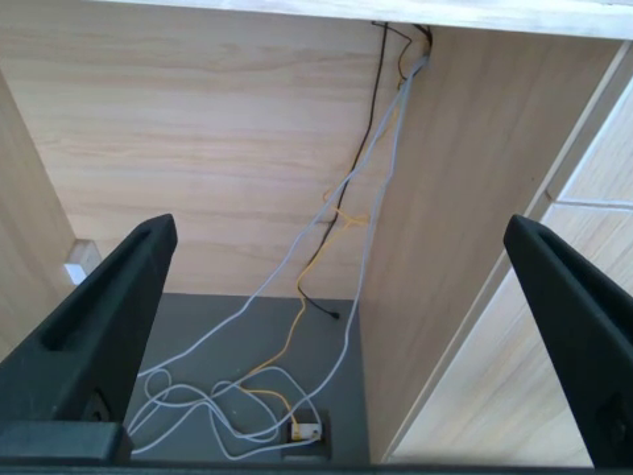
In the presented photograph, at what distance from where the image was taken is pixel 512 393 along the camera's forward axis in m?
0.609

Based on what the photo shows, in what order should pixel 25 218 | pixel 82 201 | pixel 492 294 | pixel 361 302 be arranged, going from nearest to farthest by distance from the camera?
pixel 492 294 < pixel 25 218 < pixel 82 201 < pixel 361 302

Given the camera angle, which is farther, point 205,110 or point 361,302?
point 361,302

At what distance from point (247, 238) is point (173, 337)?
332 mm

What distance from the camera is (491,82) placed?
0.494 m

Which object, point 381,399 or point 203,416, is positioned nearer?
point 381,399

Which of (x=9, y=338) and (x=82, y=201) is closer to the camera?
(x=9, y=338)

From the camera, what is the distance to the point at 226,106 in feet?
2.818

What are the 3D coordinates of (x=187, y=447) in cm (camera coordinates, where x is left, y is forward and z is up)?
(28.7, 100.3, -47.5)

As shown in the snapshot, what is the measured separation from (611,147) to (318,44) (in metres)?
0.562

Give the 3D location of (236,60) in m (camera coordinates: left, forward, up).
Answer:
(0.138, 0.796, 0.310)

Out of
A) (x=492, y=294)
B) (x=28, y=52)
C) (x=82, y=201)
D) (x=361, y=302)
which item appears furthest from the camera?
(x=361, y=302)

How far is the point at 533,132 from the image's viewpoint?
15.62 inches

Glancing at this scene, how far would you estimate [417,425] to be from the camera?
70.7 centimetres

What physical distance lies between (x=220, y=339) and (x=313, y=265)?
0.307 m

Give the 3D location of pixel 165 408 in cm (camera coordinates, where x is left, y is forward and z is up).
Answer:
(35.3, 105.1, -40.4)

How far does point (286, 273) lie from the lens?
1189 mm

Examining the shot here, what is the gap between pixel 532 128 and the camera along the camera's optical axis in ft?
1.313

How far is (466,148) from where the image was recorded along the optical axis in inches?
21.74

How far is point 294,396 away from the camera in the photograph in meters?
1.078

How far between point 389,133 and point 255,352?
63.7 centimetres

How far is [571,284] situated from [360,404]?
1060 mm

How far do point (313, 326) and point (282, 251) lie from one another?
0.227m
